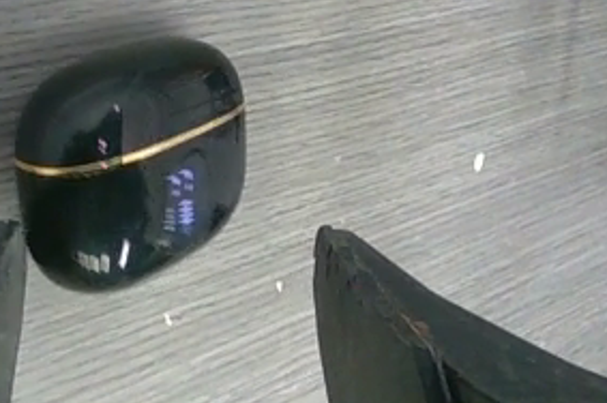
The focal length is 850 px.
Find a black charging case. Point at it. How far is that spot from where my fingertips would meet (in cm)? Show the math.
Where the fingertips would meet: at (169, 243), depth ≈ 14.9 cm
Black charging case: at (131, 136), depth ≈ 14.7 cm
Ahead = object depth - fingertip depth = 14.7 - 14.9 = -0.2 cm
Right of the fingertips ≈ -0.7 cm
Down from the fingertips ≈ -1.9 cm
Total distance = sqrt(ahead^2 + right^2 + down^2) = sqrt((-0.2)^2 + (-0.7)^2 + (-1.9)^2) = 2.0 cm
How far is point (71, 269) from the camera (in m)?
0.150
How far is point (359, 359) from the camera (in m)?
0.112
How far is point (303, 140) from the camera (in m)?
0.210
